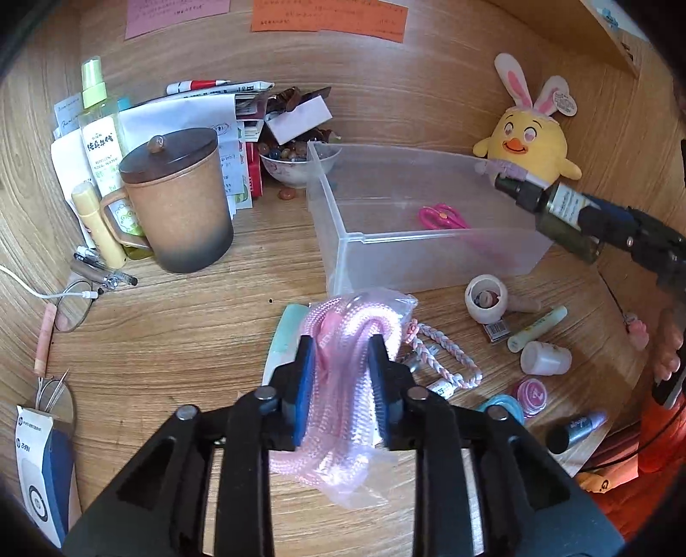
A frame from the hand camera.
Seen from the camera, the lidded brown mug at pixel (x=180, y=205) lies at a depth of 168 mm.
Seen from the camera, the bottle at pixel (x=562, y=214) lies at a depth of 121 mm.
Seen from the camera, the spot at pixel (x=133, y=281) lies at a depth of 199 mm.
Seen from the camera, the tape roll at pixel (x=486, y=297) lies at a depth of 201 mm.
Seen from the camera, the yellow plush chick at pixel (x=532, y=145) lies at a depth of 294 mm.
